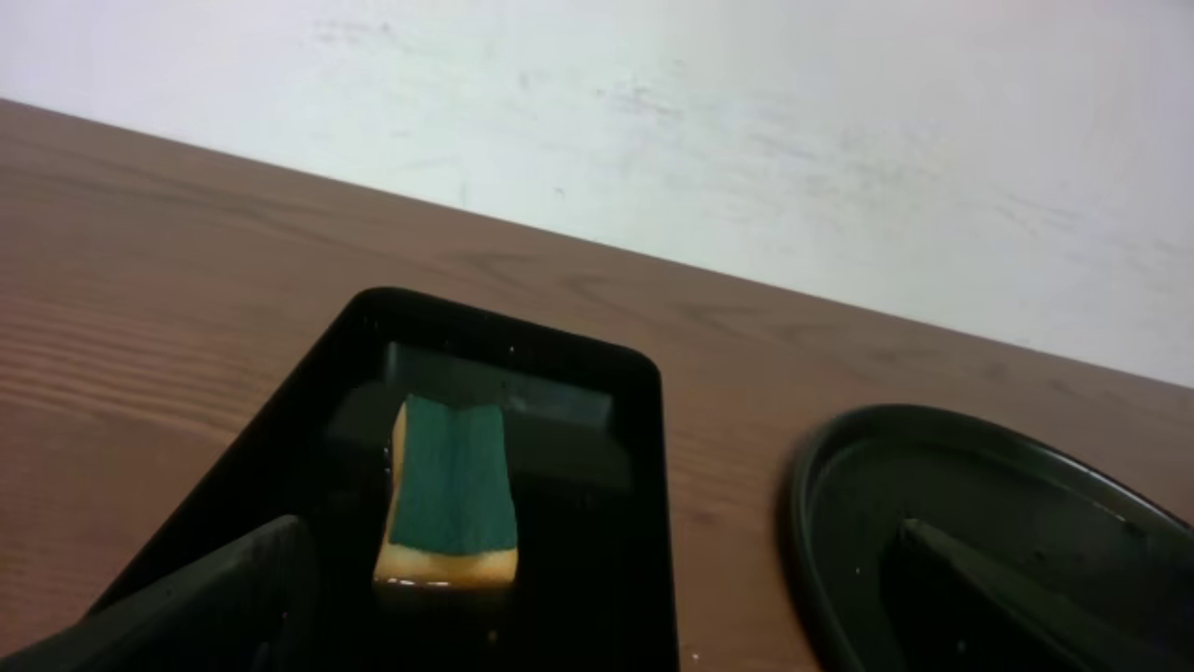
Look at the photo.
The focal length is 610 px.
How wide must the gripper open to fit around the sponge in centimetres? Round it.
The breadth of the sponge is about 5 cm.
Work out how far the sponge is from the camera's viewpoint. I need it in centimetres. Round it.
In camera coordinates, the sponge has a depth of 26 cm.
